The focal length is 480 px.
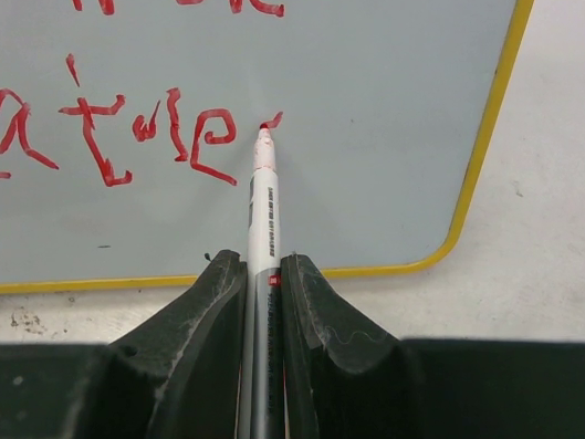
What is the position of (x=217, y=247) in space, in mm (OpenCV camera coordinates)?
(-37, 13, 235)

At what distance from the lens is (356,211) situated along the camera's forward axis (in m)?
0.228

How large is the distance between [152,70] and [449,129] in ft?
0.404

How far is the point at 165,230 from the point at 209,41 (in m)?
0.093

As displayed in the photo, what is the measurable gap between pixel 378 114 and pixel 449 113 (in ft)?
0.098

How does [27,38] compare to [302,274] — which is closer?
[302,274]

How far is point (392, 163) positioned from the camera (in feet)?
0.697

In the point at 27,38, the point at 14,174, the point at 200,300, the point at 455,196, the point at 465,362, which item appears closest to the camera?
the point at 465,362

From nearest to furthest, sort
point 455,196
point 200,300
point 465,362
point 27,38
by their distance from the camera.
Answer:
point 465,362 → point 200,300 → point 27,38 → point 455,196

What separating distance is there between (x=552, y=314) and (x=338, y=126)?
17.1 centimetres

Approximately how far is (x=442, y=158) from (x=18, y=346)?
0.203 metres

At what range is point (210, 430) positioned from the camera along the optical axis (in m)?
0.065

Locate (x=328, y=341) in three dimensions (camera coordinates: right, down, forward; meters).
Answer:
(0.006, 0.020, 0.079)

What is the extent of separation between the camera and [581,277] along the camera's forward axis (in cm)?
28.4

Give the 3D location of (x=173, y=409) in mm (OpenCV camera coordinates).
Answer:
(-11, 18, 46)

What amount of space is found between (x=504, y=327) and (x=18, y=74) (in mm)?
262

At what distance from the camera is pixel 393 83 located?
0.614 ft

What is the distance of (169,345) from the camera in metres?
0.075

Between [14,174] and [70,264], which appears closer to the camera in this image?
[14,174]

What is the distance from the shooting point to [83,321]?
0.253 meters

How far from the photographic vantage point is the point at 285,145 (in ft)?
0.658

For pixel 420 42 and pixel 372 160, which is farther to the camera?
pixel 372 160

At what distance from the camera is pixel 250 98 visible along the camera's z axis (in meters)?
0.185
